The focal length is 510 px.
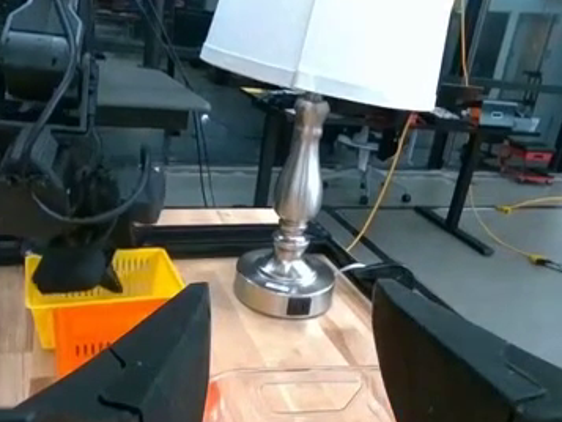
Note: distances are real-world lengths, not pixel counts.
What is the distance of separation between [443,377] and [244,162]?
3.884 metres

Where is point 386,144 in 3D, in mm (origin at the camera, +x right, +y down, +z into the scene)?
(743, -474, 3679)

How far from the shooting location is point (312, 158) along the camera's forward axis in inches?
23.33

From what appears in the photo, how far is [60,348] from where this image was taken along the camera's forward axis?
45.7 centimetres

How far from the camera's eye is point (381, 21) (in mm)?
459

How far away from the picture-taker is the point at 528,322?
8.028ft

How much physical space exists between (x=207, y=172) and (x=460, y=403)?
3.745 meters

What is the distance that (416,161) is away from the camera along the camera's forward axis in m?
4.679

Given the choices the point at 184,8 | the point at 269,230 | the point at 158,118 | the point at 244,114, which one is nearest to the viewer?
the point at 269,230

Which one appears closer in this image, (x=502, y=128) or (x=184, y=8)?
(x=502, y=128)

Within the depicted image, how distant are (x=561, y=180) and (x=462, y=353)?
5.438 m

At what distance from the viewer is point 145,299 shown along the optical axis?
1.552ft

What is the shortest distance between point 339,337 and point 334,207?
9.810 feet

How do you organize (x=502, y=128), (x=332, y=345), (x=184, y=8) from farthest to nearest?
(x=184, y=8) → (x=502, y=128) → (x=332, y=345)

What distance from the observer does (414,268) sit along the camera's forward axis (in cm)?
283.2

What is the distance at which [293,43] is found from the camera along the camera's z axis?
0.445 metres

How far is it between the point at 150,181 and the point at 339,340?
274 millimetres

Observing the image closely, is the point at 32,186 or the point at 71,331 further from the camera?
the point at 71,331

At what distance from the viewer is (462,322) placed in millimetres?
86

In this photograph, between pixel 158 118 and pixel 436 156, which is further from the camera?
pixel 436 156

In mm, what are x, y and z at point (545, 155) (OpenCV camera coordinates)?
(2400, -507, 4777)

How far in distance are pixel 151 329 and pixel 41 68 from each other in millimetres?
364

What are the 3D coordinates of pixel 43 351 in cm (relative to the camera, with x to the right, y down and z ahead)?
(-23.2, 13.7, 47.9)
